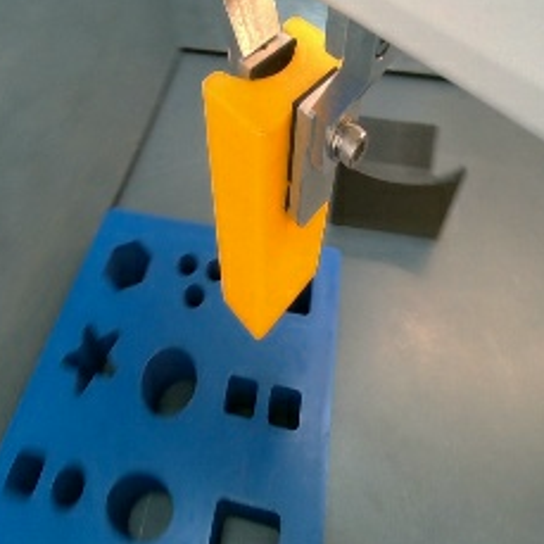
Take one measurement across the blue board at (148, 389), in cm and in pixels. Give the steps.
True span ≈ 22.6 cm
Edge pixels: (31, 382), (328, 401)
Apparent span = √((328 − 31)² + (401 − 382)²) = 298 px
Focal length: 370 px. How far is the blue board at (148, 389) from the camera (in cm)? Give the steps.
Distance from the camera = focal length × true span ÷ apparent span = 370 × 22.6 ÷ 298 = 28.1 cm
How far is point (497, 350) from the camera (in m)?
0.342
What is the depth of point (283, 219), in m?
0.149
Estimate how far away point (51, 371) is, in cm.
28.8
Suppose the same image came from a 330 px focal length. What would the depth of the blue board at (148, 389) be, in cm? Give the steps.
Distance from the camera = focal length × true span ÷ apparent span = 330 × 22.6 ÷ 298 = 25.0 cm
